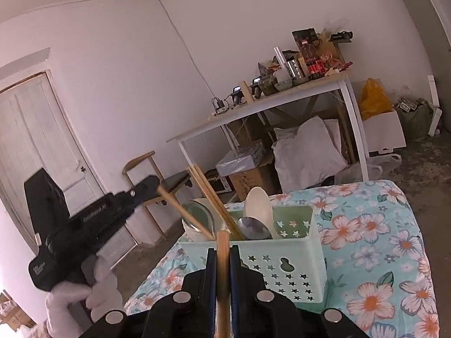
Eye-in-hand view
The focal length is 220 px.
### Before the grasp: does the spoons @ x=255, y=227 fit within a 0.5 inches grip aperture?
no

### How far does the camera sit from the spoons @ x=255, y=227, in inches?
Around 8.9 inches.

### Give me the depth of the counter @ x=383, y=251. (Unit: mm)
259 millimetres from the camera.

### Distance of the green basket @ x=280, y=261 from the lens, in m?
0.228 metres.

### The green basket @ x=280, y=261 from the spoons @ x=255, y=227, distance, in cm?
Straight line: 4.8 centimetres.

